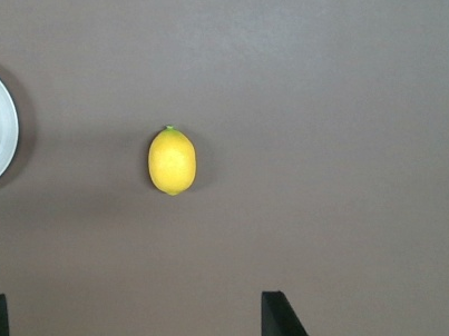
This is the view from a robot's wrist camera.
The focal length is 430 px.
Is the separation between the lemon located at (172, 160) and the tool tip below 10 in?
No
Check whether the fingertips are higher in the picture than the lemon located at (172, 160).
No
